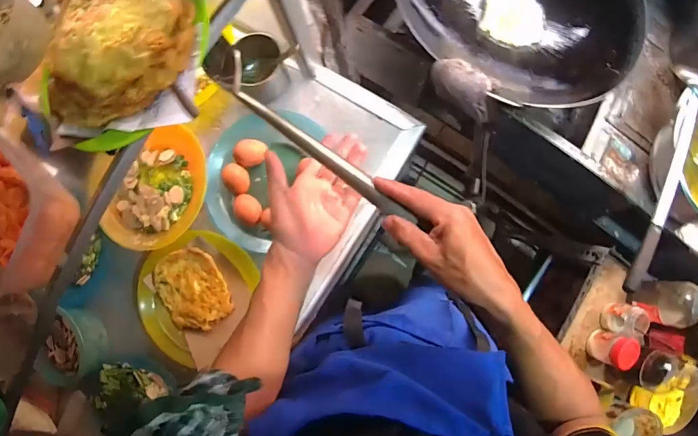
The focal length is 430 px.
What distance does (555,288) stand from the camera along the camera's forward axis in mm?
908

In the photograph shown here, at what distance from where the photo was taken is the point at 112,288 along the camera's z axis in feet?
2.134

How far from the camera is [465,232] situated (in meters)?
0.369

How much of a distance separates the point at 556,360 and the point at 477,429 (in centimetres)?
13.9

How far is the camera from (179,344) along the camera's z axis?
2.104 feet

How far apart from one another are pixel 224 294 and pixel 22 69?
0.444 meters

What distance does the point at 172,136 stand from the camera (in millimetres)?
660

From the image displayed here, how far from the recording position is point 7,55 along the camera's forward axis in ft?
1.132

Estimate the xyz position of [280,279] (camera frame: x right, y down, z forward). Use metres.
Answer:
(-0.076, 0.068, 0.465)

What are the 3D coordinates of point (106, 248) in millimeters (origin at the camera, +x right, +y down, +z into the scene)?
(-412, 63, 641)

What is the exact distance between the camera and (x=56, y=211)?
13.73 inches

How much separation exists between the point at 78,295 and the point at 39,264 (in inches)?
14.07

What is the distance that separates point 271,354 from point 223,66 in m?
0.371

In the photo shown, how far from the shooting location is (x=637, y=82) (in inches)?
25.77

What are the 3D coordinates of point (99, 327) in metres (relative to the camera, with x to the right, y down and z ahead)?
(-0.442, 0.209, 0.652)

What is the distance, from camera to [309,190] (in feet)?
1.657
